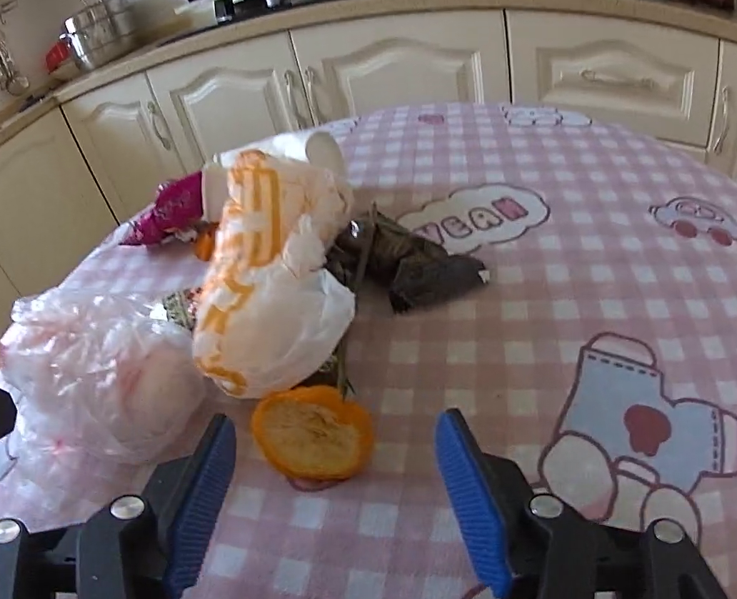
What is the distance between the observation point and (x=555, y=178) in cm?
26.0

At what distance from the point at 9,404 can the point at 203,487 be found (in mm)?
99

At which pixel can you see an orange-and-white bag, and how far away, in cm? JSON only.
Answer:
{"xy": [265, 289], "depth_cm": 14.9}

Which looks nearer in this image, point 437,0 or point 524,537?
point 524,537

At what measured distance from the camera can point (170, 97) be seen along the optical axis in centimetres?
89.1

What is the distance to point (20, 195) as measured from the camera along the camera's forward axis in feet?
2.979

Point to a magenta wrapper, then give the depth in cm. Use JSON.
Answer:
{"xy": [168, 210], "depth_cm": 25.8}

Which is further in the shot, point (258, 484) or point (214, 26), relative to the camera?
point (214, 26)

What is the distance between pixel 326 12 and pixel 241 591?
0.833 meters

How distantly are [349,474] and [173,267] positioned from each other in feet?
0.600

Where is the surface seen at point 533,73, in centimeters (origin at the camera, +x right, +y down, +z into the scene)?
(29.2, -39.0, 65.7)

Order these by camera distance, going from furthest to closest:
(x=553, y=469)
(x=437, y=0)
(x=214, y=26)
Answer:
1. (x=214, y=26)
2. (x=437, y=0)
3. (x=553, y=469)

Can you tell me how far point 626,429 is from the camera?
137mm

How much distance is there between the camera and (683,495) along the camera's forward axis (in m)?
0.113

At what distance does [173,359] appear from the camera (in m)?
0.163

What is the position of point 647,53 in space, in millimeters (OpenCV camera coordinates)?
(480, -413, 548)

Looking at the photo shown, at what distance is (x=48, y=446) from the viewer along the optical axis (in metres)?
0.167

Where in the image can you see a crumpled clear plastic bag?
(93,374)

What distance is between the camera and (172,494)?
3.06 inches

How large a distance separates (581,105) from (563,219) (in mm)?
593
